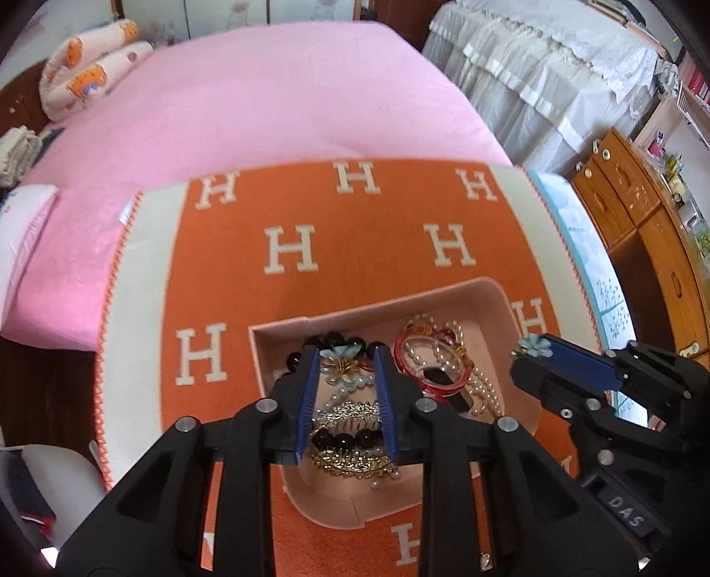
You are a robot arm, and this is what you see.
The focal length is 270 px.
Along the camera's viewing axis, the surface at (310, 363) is 11 cm out.
